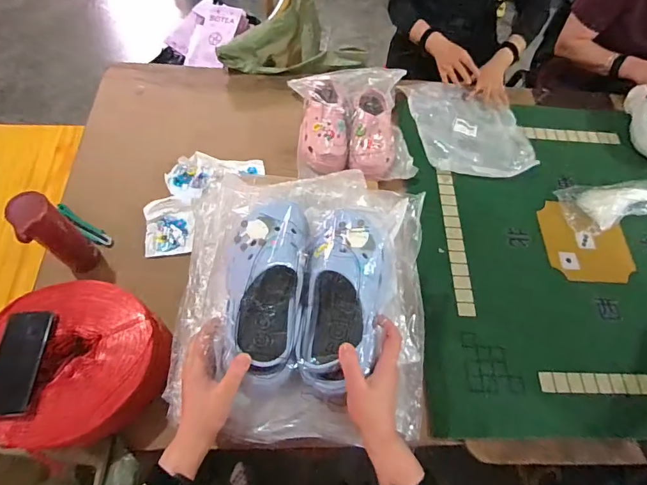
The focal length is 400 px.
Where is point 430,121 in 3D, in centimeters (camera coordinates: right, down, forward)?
(29.4, -33.4, 110.1)

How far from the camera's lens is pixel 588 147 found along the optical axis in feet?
3.914

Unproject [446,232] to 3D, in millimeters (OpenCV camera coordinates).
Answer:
(296, -23, 966)

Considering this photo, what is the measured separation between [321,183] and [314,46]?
2.909 feet

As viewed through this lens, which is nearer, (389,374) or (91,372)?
(389,374)

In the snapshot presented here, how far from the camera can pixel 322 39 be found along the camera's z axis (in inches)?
86.91

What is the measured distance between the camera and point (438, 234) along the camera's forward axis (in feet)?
3.161

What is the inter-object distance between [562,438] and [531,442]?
0.214 feet

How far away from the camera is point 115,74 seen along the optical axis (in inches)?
43.47

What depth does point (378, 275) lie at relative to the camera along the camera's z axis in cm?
54.8

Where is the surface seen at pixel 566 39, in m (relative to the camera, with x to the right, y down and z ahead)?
(0.822, -0.686, 1.350)

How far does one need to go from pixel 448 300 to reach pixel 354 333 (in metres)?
0.445

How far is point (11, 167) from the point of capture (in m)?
0.962

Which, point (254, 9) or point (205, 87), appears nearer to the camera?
point (205, 87)

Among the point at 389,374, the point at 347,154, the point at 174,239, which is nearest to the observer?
the point at 389,374

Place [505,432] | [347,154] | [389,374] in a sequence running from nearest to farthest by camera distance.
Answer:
[389,374], [505,432], [347,154]

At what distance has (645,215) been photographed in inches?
41.22

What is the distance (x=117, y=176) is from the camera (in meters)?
1.054

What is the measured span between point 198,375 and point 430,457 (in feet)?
4.321

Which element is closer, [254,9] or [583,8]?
[583,8]

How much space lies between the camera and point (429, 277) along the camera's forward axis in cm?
91.1

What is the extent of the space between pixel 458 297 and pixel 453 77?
63.5cm

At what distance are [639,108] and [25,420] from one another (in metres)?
1.658
